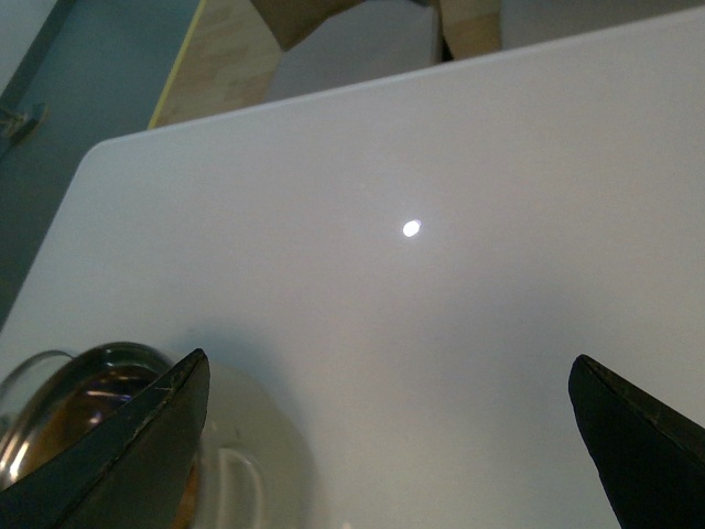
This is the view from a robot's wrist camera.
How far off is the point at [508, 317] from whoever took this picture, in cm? ~39.5 centimeters
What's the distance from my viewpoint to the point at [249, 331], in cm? ~49.9 centimeters
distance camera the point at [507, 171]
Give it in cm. ~45.8 centimeters
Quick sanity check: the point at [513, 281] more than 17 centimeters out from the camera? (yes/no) yes
